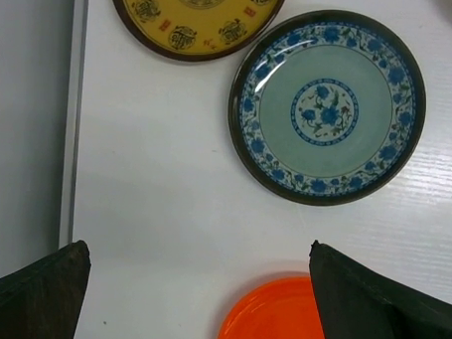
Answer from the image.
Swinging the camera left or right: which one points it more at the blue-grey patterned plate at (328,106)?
right
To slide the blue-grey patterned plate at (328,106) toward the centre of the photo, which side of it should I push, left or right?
right
